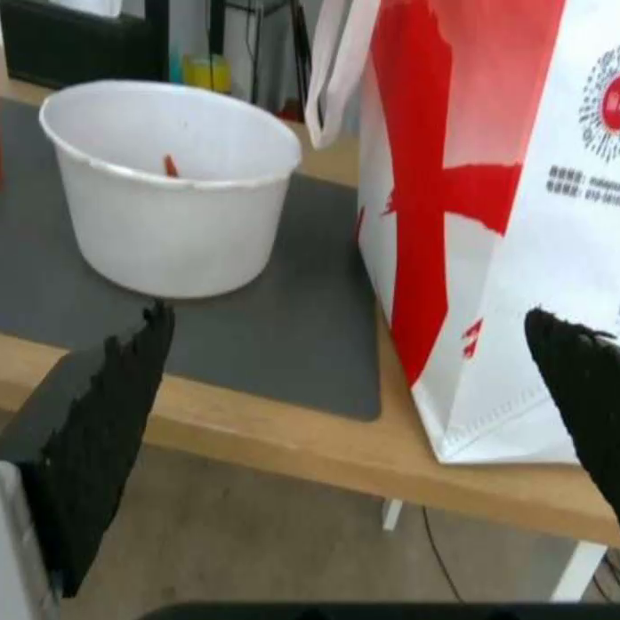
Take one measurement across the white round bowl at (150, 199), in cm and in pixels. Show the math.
Physical size ≈ 22.1 cm
Endpoints: (124, 287), (185, 86)
Apparent size = √((185 - 124)² + (287 - 86)²) = 210 px
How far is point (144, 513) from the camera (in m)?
1.127
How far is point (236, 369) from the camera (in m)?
0.340
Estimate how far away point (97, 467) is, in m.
0.083
